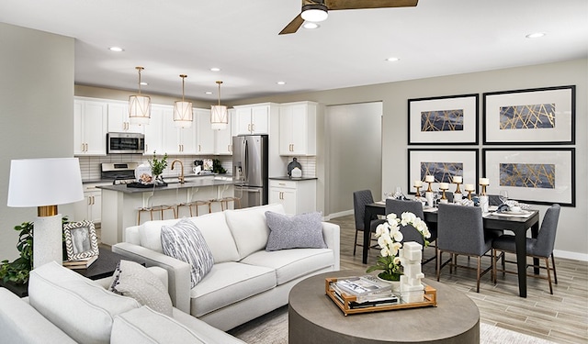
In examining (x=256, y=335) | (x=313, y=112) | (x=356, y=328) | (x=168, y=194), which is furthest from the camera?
(x=313, y=112)

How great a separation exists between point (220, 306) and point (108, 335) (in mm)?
1429

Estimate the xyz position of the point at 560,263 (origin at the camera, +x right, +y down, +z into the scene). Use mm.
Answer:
(3367, 1159, 4812)

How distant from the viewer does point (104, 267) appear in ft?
7.80

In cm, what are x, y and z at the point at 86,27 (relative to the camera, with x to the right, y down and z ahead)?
(-200, -139, 369)

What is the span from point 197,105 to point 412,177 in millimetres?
5209

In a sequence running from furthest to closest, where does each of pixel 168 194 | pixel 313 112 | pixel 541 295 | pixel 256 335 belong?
pixel 313 112 > pixel 168 194 > pixel 541 295 > pixel 256 335

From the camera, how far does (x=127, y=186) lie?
18.3 feet

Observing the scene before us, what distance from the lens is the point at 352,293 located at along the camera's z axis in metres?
2.18

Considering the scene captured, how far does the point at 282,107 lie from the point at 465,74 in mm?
3503

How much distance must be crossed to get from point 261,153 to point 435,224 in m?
3.92

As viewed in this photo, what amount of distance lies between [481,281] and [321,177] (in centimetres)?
398

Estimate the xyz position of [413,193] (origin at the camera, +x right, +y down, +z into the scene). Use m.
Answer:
(1.98, 0.35, 6.30)

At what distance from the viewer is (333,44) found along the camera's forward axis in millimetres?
4250

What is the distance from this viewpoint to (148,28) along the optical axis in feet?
12.2

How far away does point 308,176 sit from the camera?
7.85 metres

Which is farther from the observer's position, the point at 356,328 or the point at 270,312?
the point at 270,312

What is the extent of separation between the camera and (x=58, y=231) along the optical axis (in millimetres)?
2123

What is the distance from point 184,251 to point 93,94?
5.75 m

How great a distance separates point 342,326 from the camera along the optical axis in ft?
6.38

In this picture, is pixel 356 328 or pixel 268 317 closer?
pixel 356 328

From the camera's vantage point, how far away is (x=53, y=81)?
12.8ft
